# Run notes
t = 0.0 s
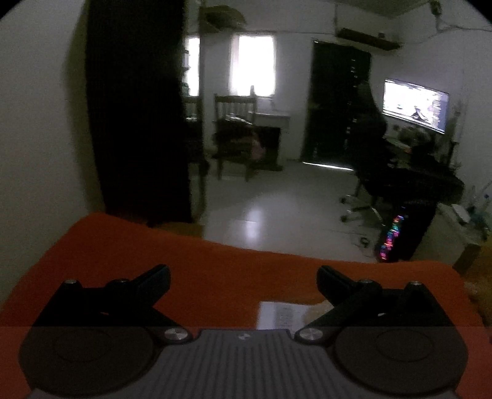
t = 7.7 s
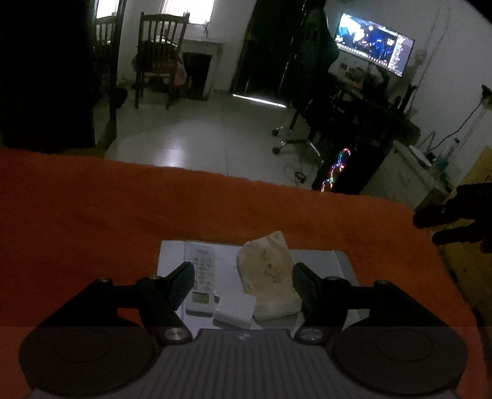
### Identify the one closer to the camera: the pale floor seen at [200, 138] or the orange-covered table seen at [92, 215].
That's the orange-covered table.

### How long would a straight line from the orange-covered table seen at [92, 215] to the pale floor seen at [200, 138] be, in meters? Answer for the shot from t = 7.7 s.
About 1.35 meters apart.

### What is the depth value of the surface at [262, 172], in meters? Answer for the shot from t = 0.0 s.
Approximately 2.72 meters.

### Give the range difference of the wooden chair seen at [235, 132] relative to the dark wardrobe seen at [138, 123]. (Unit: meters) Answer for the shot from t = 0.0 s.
It's 1.17 meters deeper.

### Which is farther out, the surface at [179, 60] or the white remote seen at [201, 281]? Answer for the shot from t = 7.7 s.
I'd go with the surface at [179, 60].

